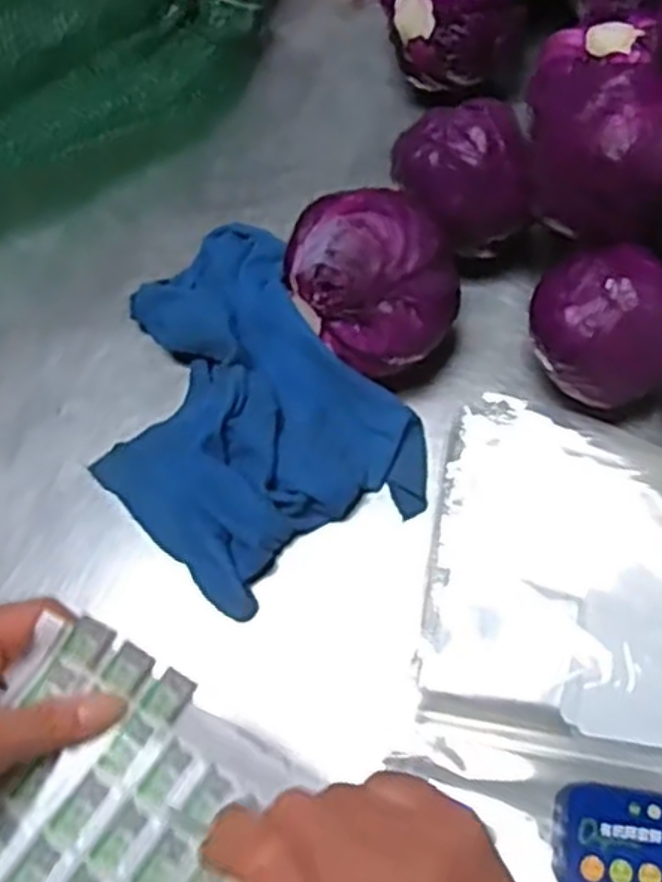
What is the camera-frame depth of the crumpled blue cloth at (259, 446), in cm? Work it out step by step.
Edges: (202, 242), (417, 516)
Real span across the line of sight: about 23.3 cm
Span in the image = sqrt((417 - 202)^2 + (516 - 242)^2) = 348 px
Focal length: about 920 px
Distance from the camera = focal length * real span / span in the image = 920 * 23.3 / 348 = 61.6 cm
